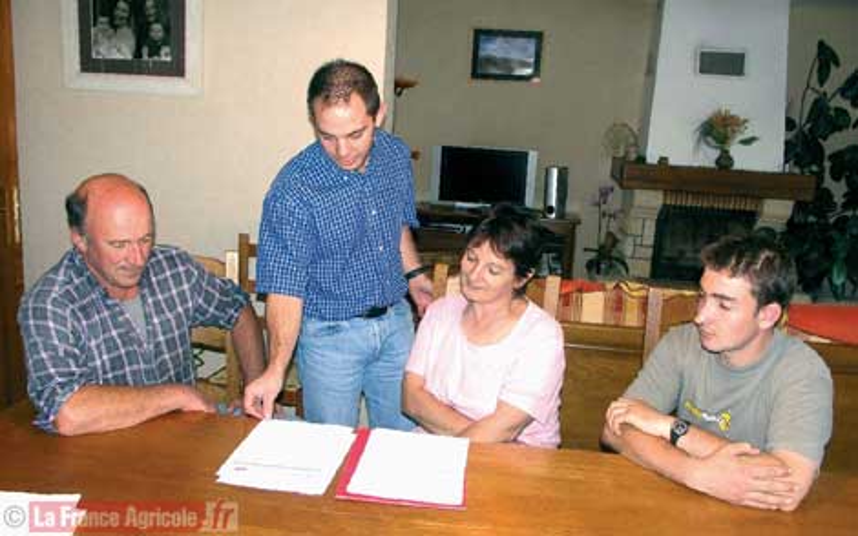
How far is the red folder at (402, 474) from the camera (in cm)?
116.2
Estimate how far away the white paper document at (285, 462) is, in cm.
123.4
